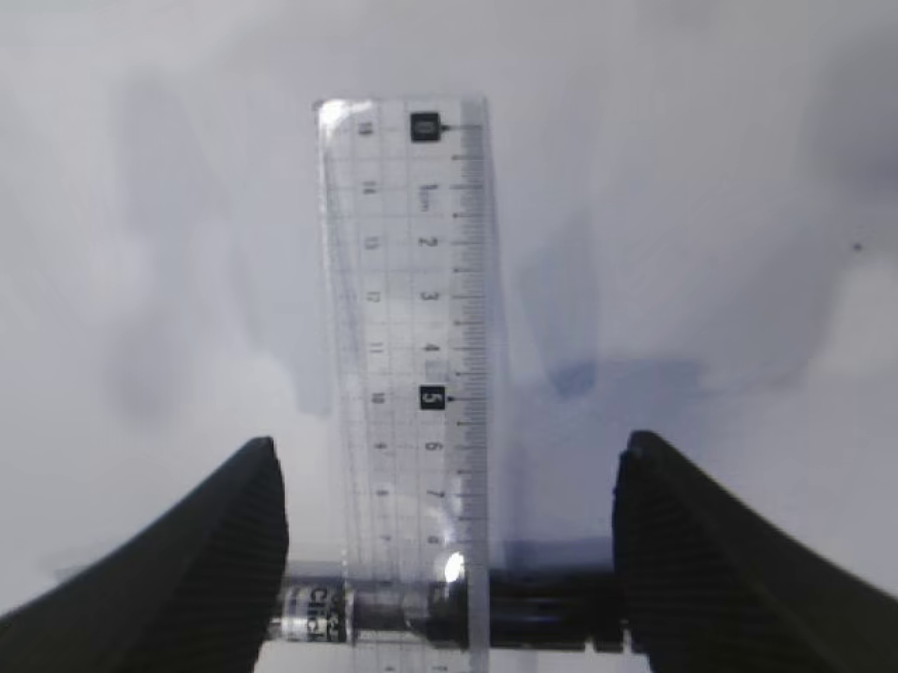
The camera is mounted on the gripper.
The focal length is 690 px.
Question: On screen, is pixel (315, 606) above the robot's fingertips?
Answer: No.

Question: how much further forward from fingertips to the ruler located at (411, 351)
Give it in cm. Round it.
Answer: About 2 cm, forward only.

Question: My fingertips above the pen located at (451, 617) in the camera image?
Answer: Yes.

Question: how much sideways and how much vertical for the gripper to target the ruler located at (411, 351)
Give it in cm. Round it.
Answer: Translate 1 cm to the left and 1 cm up.

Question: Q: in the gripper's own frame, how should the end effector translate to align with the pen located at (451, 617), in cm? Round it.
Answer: 0 cm to the right and 5 cm down should do it.

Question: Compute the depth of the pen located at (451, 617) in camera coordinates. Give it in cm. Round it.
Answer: Roughly 15 cm from the viewpoint.

